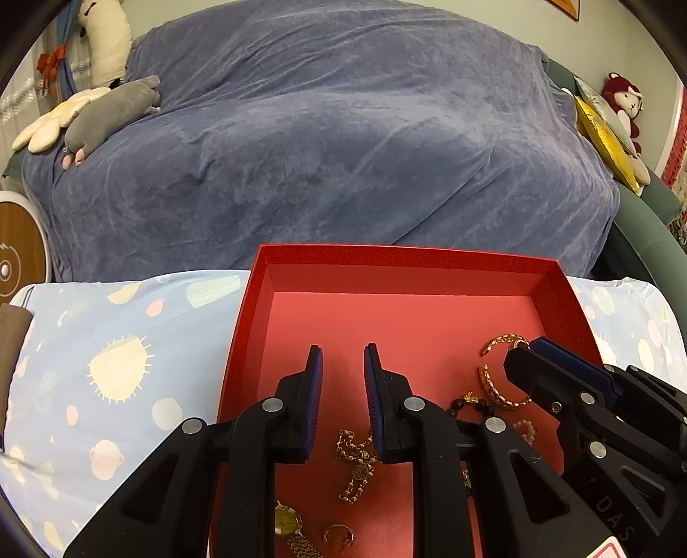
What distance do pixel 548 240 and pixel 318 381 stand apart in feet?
2.82

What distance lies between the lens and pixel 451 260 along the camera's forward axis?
17.9cm

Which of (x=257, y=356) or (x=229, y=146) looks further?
(x=229, y=146)

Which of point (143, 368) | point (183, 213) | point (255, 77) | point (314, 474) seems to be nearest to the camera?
point (314, 474)

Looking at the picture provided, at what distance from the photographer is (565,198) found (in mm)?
575

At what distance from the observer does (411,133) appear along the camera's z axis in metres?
0.51

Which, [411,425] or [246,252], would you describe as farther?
[246,252]

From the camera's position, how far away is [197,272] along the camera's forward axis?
0.22 meters

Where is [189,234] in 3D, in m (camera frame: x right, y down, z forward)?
(-0.417, -0.146, 0.616)

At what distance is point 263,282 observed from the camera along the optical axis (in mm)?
175

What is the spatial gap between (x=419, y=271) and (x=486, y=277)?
5.9 centimetres

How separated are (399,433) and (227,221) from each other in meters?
0.65

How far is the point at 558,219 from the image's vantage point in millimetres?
608

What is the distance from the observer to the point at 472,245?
2.131ft

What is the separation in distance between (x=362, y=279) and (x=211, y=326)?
0.12 m

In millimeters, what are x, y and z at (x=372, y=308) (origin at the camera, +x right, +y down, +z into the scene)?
(20, 15, 198)

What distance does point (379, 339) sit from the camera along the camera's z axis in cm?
18.3
